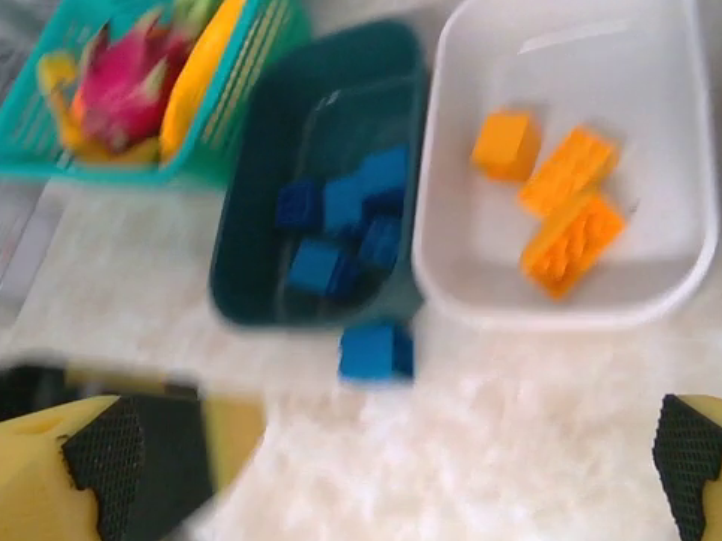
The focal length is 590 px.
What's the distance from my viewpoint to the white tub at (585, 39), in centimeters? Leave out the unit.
42.9
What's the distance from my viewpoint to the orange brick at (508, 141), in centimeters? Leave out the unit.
39.0
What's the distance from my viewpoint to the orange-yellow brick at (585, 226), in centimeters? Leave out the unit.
34.9
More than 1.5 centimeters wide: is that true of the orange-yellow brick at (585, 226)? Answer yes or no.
Yes.
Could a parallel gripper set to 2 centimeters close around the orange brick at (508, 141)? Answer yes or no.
No.
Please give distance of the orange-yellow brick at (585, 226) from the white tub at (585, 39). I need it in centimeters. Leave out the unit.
15.8
